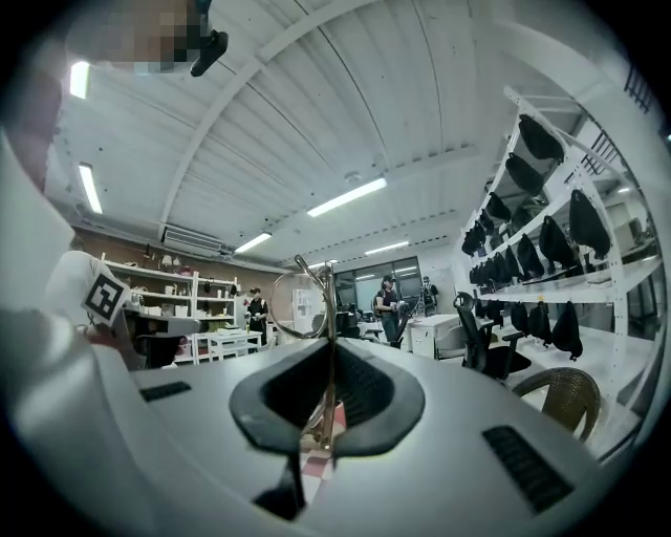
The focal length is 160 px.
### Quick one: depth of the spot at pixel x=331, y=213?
2.949 m

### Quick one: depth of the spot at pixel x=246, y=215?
2.666 m

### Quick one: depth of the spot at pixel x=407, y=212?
3.106 m

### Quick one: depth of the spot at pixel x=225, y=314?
3.267 m

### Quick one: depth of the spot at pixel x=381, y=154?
1.727 m

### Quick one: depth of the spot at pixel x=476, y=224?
1.322 m

